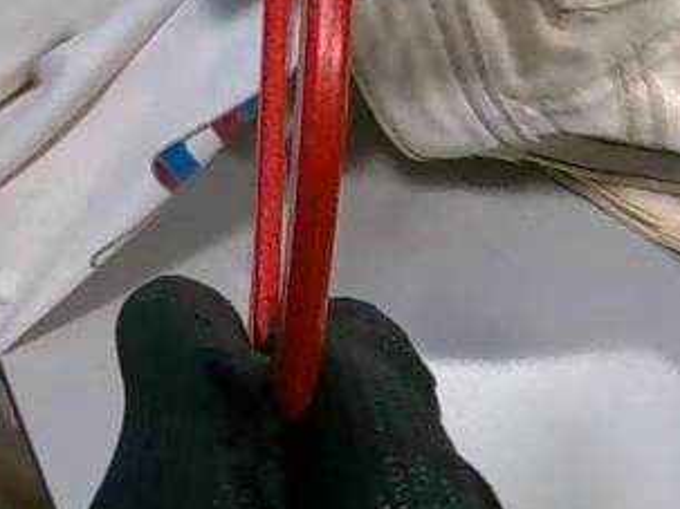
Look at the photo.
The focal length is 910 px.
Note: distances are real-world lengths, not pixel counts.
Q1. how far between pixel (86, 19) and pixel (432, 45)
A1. ~135 mm

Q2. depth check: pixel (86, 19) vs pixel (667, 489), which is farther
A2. Pixel (86, 19)

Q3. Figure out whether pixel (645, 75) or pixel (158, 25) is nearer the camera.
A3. Pixel (645, 75)

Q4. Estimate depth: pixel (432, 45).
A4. ~258 mm

